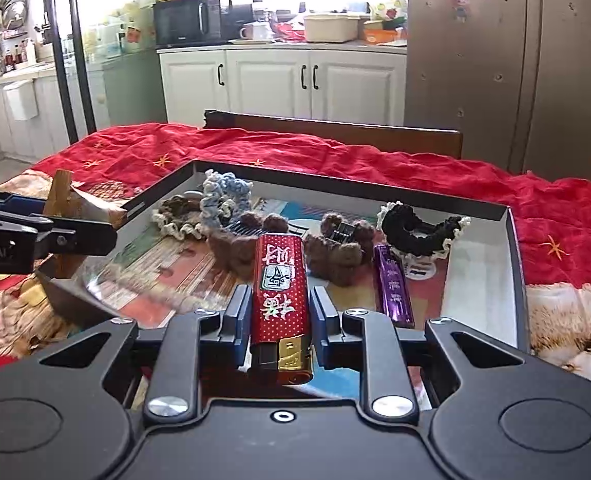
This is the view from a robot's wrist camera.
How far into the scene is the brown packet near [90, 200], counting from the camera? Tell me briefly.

Roughly 7.5 inches.

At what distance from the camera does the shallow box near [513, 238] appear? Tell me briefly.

Looks like 10.1 inches.

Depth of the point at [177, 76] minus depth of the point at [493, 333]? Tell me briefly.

It's 65.0 inches farther away.

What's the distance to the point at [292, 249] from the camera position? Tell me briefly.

About 6.4 inches.

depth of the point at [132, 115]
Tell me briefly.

Roughly 79.4 inches from the viewpoint.

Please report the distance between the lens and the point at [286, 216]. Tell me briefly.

Roughly 13.8 inches from the viewpoint.

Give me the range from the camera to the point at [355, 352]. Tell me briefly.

Estimated at 3.8 inches.

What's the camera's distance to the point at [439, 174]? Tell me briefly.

It's 16.6 inches away.

